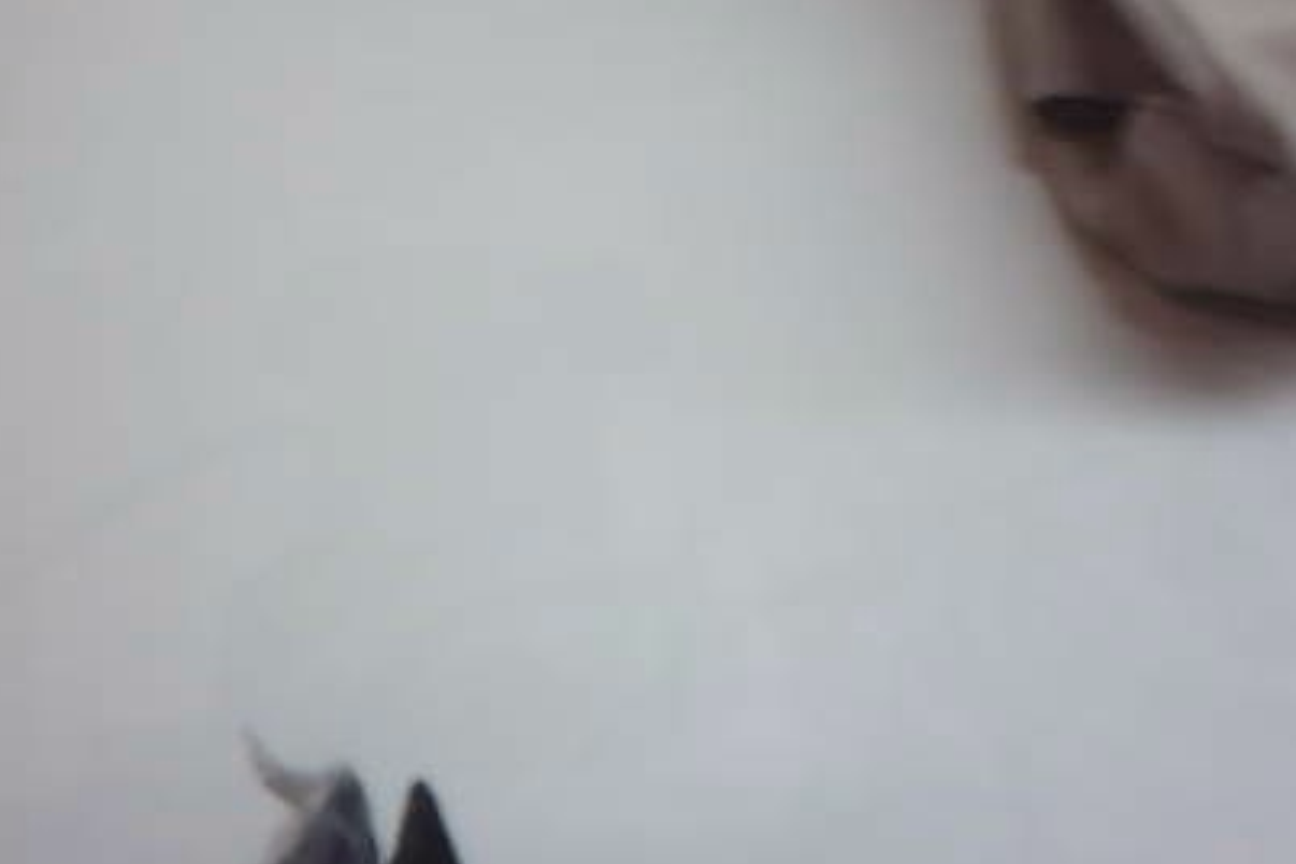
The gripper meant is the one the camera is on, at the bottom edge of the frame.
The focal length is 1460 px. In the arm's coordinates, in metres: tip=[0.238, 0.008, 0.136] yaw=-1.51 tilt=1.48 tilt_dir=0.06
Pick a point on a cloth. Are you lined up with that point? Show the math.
Cloth: at (1258, 11)
Going straight down, the gripper lands: below the image
Offset right in the image ≈ 0.187 m
Offset up in the image ≈ 0.275 m
Image right, in the arm's axes = (cos(yaw), sin(yaw)) = (cos(-1.51), sin(-1.51)) = (0.061, -0.998)
Image up, in the arm's axes = (-sin(yaw), cos(yaw)) = (0.998, 0.061)
Move = offset right × image right + offset up × image up = 0.187 × (0.061, -0.998) + 0.275 × (0.998, 0.061) = (0.286, -0.170) m
Goal = tip + move = (0.238, 0.008) + (0.286, -0.170) = (0.524, -0.162) m
Distance to move = √(0.286² + (-0.170)²) = 0.333 m
Lined up (within 0.02 m)? 0.333 ≥ 0.02, so no
